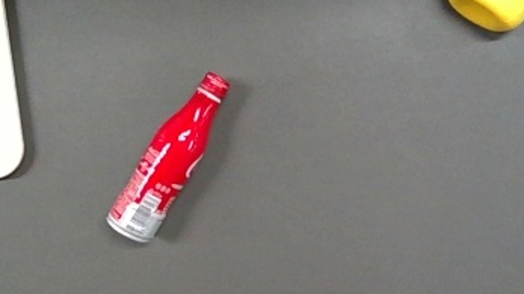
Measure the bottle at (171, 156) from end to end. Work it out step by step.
Actual size ≈ 18.7 cm
Opposite edges: (124, 236), (219, 77)
Size in the image = √((219 − 124)² + (236 − 77)²) = 185 px
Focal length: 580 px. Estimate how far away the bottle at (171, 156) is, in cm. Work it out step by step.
Distance = focal length × actual size ÷ size in the image = 580 × 18.7 ÷ 185 = 58.6 cm
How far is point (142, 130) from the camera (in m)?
0.627
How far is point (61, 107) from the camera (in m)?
0.628
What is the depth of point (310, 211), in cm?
62.8
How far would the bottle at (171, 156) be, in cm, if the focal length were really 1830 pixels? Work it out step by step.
Distance = focal length × actual size ÷ size in the image = 1830 × 18.7 ÷ 185 = 185.0 cm
